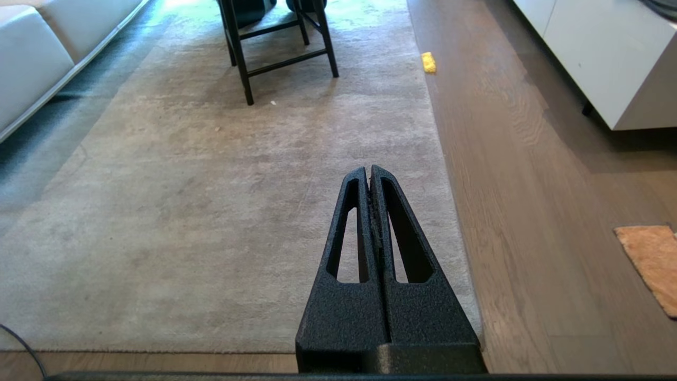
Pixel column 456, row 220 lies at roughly 979mm from the camera.
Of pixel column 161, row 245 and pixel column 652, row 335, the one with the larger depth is pixel column 161, row 245.
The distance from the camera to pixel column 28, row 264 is 1041mm.
